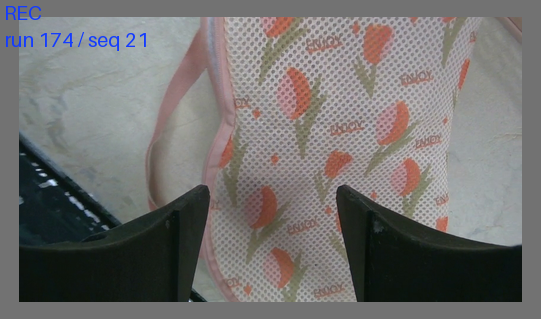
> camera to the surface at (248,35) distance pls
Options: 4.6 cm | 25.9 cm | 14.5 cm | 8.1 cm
14.5 cm
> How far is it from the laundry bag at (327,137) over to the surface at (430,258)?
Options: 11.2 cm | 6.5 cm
11.2 cm
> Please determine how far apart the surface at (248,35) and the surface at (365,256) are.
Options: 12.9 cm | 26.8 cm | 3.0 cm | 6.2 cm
12.9 cm
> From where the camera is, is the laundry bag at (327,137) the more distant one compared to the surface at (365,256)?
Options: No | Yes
Yes
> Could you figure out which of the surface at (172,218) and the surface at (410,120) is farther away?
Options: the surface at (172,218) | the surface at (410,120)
the surface at (410,120)
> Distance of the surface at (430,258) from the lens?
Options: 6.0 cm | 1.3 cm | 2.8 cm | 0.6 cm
6.0 cm
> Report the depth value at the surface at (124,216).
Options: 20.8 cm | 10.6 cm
20.8 cm
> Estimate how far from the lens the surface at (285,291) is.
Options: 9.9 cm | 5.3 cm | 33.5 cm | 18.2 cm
18.2 cm
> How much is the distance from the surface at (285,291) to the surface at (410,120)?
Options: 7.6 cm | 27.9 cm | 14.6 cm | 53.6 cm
14.6 cm
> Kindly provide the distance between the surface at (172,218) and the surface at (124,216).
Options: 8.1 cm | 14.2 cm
14.2 cm
